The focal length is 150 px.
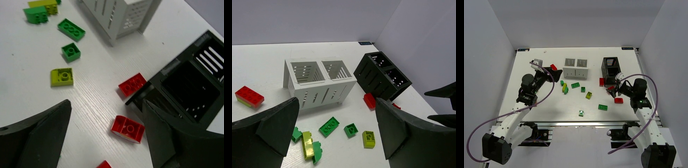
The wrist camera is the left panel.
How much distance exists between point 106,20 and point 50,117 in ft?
1.016

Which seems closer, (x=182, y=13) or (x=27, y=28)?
(x=27, y=28)

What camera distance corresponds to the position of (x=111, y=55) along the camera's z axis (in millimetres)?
379

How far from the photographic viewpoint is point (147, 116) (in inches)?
4.76

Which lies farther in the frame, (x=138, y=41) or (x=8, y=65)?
(x=138, y=41)

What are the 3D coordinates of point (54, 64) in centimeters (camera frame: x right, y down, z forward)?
(-13.1, -4.4, 33.8)

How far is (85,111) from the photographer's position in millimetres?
312

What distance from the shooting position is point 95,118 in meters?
0.310

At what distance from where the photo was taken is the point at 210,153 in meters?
0.049

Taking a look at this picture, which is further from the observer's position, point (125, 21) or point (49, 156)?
point (125, 21)

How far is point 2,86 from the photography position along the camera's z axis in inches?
11.72

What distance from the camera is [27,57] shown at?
0.332 m

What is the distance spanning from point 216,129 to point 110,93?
27.6cm

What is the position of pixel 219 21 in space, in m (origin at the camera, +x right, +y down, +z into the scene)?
(0.349, -0.204, 0.482)

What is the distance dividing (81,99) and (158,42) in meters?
0.275

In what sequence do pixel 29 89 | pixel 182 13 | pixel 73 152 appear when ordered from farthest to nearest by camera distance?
1. pixel 182 13
2. pixel 29 89
3. pixel 73 152

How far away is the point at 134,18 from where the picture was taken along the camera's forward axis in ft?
1.141

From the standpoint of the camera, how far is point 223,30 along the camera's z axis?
48.5 centimetres

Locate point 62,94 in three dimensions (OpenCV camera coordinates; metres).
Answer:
(-0.105, 0.022, 0.316)

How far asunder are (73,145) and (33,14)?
30.5 cm

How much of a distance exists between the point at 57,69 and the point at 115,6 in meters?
0.177

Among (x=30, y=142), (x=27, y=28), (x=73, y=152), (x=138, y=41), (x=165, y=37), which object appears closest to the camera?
(x=30, y=142)

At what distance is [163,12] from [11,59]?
45.5cm
